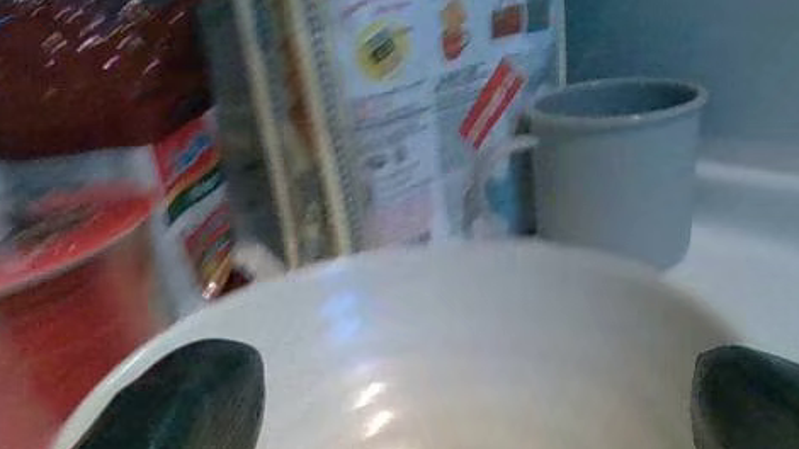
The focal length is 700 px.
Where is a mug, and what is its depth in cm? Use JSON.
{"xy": [633, 208], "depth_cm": 33.0}
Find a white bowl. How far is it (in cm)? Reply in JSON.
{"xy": [478, 402], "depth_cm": 22.5}
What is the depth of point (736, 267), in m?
0.339
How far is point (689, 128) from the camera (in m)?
0.322
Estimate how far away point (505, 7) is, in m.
0.332
